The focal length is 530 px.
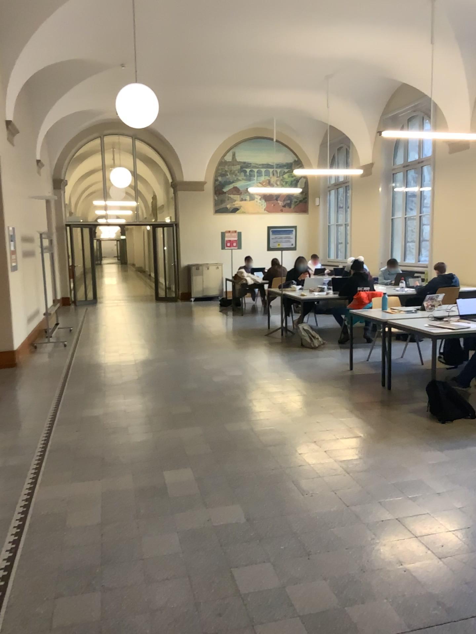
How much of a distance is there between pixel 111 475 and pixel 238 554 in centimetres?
126

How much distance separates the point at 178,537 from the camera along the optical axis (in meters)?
2.78

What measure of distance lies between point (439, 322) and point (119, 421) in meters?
3.00

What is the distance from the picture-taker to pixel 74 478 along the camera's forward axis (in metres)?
3.51

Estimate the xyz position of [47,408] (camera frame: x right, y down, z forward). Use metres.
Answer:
(-1.75, 0.91, 4.87)

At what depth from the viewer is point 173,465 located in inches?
145

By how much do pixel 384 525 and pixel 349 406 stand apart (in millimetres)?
2057

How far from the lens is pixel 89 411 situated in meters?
4.82

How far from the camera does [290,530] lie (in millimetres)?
2822

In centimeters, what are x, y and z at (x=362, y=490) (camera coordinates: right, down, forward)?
(77, 111, 327)

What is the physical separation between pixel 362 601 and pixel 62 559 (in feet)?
4.72

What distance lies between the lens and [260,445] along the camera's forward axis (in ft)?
13.2

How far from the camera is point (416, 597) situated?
90.5 inches

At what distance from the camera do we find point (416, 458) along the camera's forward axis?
3734 millimetres

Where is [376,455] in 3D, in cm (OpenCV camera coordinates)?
(100, 104, 379)

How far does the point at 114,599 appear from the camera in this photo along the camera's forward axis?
2307 millimetres
